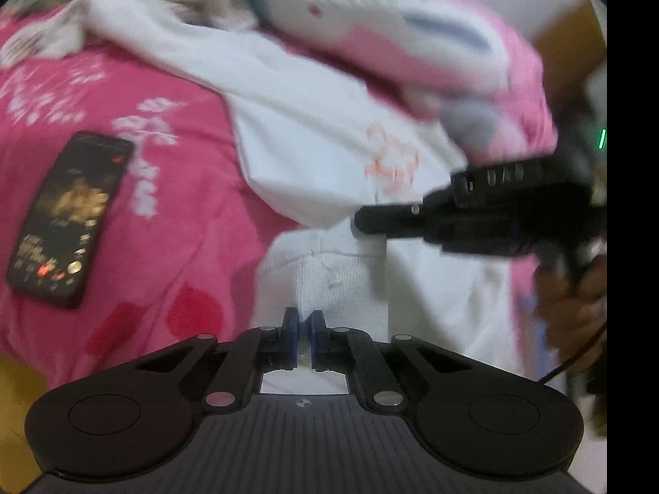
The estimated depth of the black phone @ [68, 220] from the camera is 5.8 inches.
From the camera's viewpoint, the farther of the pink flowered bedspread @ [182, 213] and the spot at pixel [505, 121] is the spot at pixel [505, 121].
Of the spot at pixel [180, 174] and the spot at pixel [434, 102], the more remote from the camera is the spot at pixel [434, 102].
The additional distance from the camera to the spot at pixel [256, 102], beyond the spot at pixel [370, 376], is 7.9 inches.
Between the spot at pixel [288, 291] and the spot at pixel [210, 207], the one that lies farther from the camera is the spot at pixel [210, 207].
